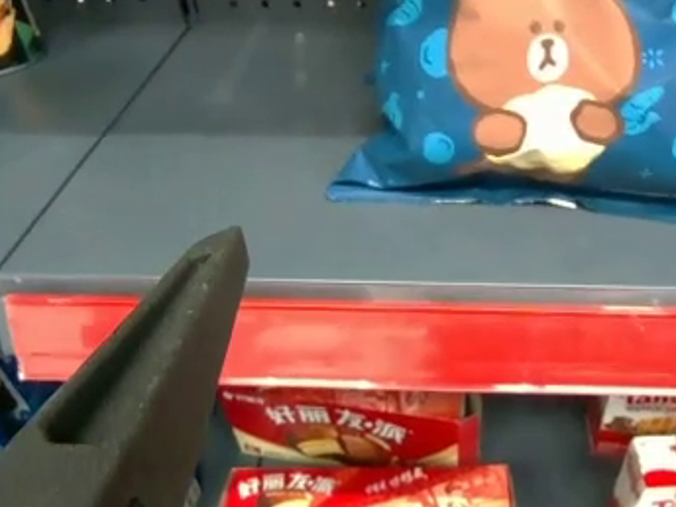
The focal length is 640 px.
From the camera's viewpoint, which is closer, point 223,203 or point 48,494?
point 48,494

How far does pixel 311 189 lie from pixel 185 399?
10.29 inches

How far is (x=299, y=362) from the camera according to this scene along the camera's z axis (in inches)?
11.94

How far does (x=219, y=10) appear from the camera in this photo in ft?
1.724

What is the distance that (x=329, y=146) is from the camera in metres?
0.385

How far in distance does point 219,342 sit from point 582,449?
643 millimetres

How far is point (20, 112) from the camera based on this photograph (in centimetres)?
44.2

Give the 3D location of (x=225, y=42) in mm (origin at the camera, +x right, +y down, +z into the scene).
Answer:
(-81, -158, 504)

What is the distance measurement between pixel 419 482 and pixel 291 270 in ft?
1.096

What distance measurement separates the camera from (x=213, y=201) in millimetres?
353

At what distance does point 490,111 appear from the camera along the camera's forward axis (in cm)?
29.9

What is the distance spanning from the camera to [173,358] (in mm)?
94

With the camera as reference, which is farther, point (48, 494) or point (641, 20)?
point (641, 20)

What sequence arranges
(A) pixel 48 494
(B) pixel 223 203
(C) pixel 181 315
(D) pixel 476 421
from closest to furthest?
(A) pixel 48 494
(C) pixel 181 315
(B) pixel 223 203
(D) pixel 476 421

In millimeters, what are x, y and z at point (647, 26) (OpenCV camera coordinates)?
(141, -104, 276)

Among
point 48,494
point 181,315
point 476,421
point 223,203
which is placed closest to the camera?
point 48,494

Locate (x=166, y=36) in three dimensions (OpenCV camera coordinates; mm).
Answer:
(-127, -164, 518)

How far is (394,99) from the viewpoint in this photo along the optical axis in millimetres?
316

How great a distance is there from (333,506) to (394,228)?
1.084 ft

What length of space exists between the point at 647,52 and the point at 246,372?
0.238 m

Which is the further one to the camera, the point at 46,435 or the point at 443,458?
the point at 443,458

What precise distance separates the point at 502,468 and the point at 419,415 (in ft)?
0.305

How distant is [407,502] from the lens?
548 mm
